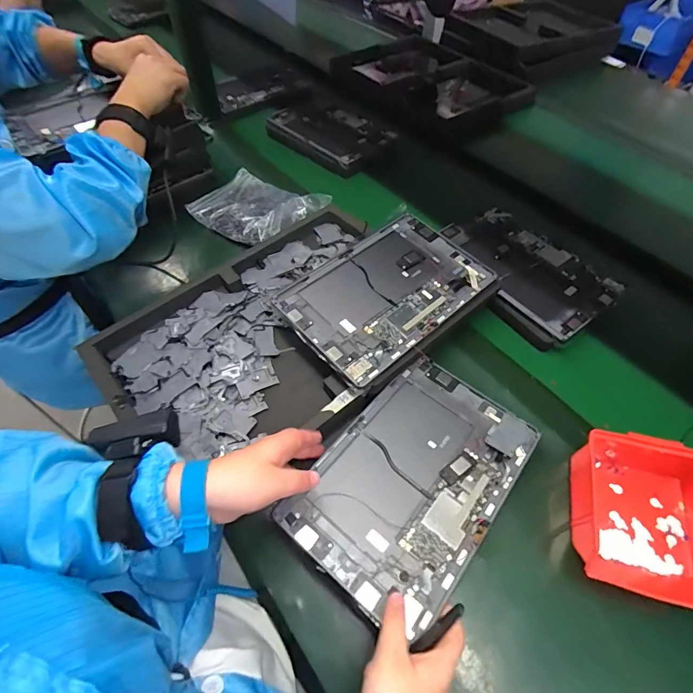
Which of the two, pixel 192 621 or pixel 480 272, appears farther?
pixel 480 272

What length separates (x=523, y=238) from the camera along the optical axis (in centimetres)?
64.0

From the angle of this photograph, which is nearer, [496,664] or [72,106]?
[496,664]

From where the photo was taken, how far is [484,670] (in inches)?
14.08

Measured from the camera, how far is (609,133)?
1.33m

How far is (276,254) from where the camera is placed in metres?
0.62

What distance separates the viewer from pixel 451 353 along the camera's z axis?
1.755 ft

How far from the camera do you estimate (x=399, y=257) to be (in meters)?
0.55

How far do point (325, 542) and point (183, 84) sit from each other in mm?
658

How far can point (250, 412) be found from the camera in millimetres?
476

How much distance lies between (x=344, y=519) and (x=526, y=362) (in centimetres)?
31.7

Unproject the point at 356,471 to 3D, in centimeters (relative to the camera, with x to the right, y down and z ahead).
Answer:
(1.1, 12.8, 42.1)

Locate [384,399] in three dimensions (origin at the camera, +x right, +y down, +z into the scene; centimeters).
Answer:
(4.4, 6.1, 47.1)

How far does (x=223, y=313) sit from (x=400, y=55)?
990mm

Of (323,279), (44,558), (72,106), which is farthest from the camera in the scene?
(72,106)

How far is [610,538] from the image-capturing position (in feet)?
1.34

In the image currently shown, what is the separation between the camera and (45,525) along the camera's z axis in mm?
298

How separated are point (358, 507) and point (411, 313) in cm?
23.5

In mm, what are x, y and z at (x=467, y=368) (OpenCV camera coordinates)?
(155, 28, 525)

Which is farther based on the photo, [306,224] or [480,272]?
[306,224]

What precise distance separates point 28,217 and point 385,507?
49.2 centimetres

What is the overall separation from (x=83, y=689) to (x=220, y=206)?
0.65 metres

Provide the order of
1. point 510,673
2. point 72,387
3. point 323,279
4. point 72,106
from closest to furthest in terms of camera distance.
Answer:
point 510,673, point 323,279, point 72,106, point 72,387
